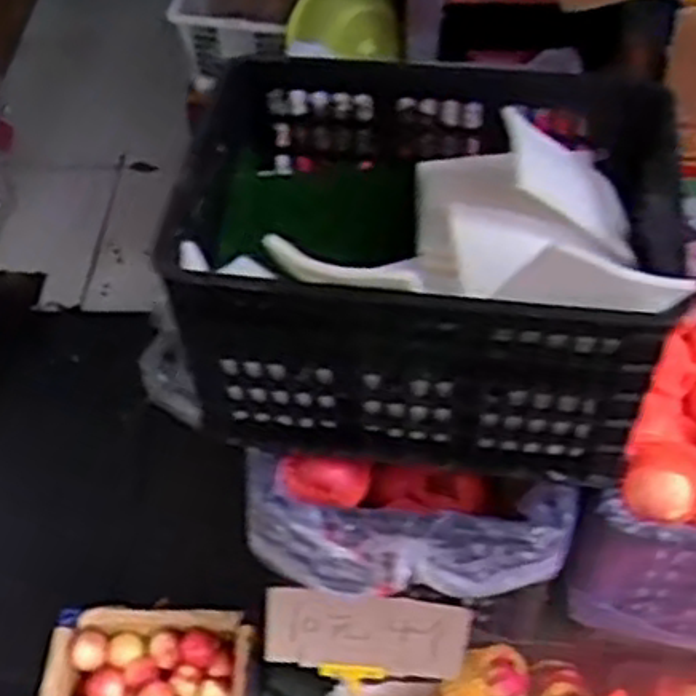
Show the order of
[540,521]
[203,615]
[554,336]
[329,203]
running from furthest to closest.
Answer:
1. [203,615]
2. [329,203]
3. [540,521]
4. [554,336]

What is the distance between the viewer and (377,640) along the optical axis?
1.274 m

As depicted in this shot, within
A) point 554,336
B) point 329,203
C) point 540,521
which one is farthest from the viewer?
point 329,203

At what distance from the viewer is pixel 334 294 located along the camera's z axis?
0.918 meters

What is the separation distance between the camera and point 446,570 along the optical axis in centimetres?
111.2

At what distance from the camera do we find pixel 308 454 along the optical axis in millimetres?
1136

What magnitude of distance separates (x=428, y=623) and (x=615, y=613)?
230 mm

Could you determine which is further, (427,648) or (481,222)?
(427,648)

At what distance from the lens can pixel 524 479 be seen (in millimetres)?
1116

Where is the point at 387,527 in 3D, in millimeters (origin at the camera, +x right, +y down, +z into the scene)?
(43, 197, 1088)

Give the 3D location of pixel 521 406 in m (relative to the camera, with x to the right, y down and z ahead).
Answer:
(0.178, 0.060, 1.019)

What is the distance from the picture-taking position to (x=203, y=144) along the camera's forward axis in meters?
1.108

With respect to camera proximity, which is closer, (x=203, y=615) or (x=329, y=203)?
(x=329, y=203)

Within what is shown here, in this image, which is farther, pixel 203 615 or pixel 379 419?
pixel 203 615

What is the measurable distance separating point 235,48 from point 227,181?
2.016 ft

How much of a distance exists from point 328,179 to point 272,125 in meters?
0.094

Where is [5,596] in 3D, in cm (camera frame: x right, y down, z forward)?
(-63.3, 45.9, 182.5)

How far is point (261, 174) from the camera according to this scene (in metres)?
1.223

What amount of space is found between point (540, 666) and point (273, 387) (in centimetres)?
61.1

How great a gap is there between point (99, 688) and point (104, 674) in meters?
0.020

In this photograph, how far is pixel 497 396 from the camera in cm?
101.2

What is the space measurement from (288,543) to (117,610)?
46.6 centimetres

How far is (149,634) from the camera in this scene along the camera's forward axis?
1441mm
